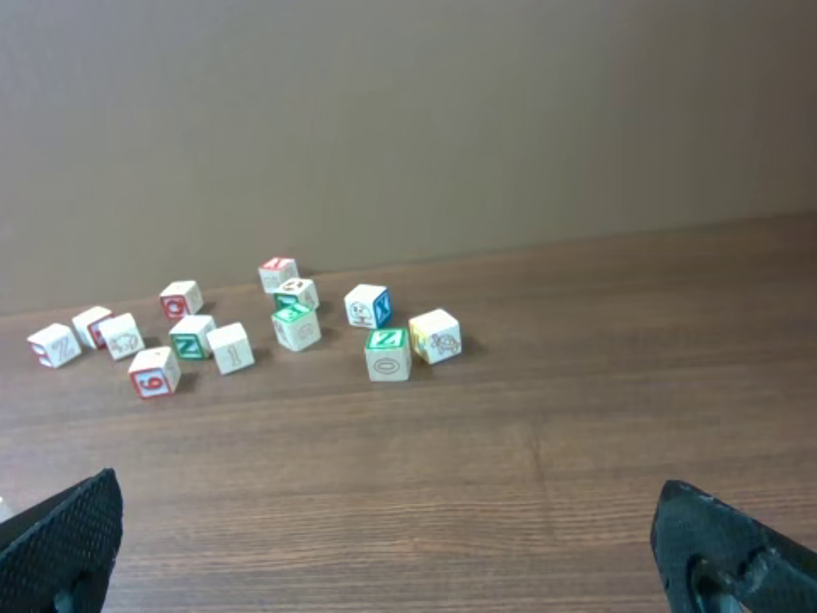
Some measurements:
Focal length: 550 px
If the baseball cube at pixel (228, 341) were shoved to the right across the picture, would it head toward the edge or the middle?
(A) the middle
(B) the edge
Answer:
A
To increase the gap between the green-faced cube at pixel (387, 349) and the baseball cube at pixel (228, 341) by moving only the green-faced cube at pixel (387, 349), do I sweep it left or right in the image?
(A) right
(B) left
Answer:
A
